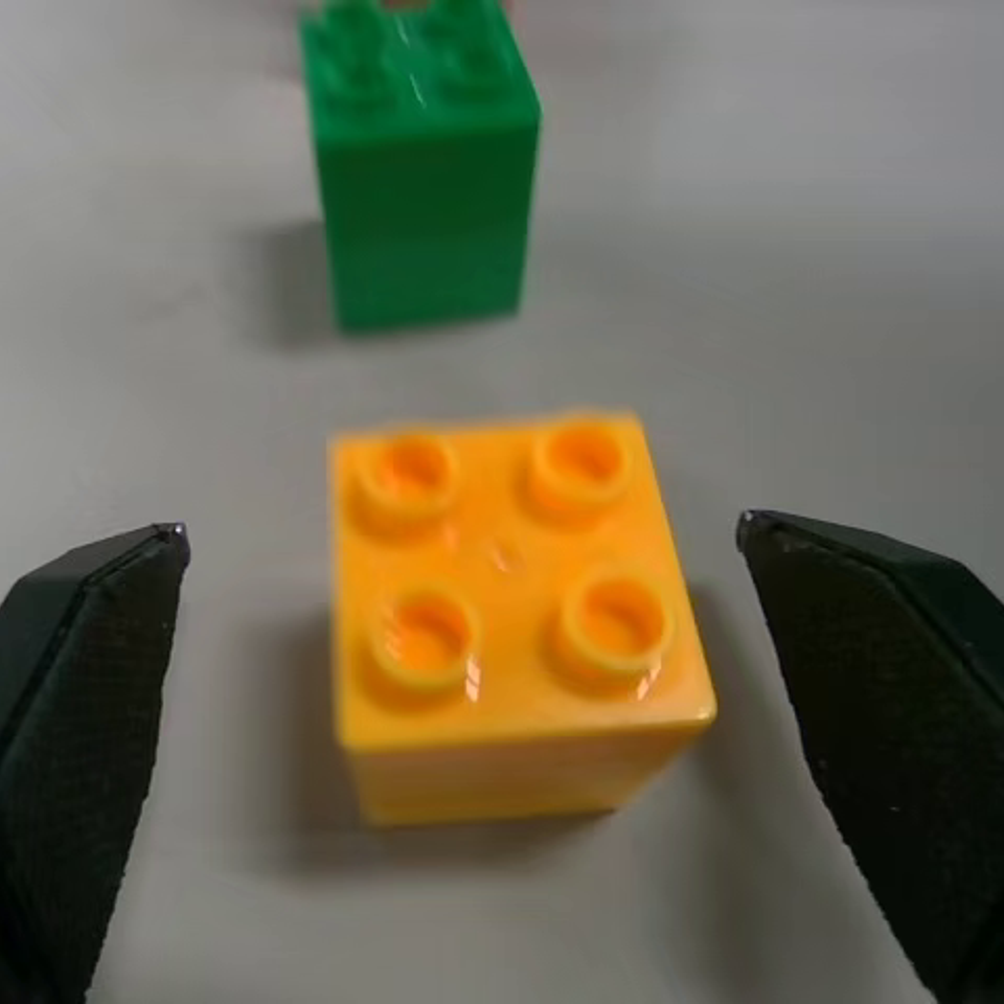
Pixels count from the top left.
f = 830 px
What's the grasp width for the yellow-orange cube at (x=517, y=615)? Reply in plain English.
Looks like 3.3 cm.

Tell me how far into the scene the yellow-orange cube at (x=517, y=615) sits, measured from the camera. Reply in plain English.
Close to 7.8 cm.

